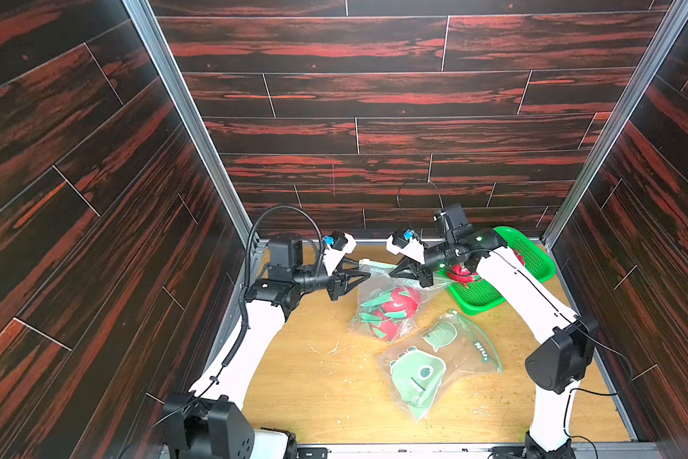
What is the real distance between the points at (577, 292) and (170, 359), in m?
1.275
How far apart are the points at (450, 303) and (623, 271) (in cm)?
49.3
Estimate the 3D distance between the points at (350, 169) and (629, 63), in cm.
78.3
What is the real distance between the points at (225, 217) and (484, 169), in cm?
90.5
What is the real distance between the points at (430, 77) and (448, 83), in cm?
5.0
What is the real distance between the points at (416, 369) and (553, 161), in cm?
78.4
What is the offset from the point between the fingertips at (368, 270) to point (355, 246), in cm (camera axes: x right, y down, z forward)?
-2.2, -5.1, -8.5
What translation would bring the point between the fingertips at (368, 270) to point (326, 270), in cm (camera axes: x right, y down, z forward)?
-8.5, 0.0, -6.7
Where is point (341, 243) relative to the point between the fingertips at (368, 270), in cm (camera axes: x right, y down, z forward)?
-4.9, -5.5, -10.7
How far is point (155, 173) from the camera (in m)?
0.750
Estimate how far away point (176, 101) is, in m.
0.819
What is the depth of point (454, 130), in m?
0.894
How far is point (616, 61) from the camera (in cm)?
77.6
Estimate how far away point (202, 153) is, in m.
0.933
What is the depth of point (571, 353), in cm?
48.5
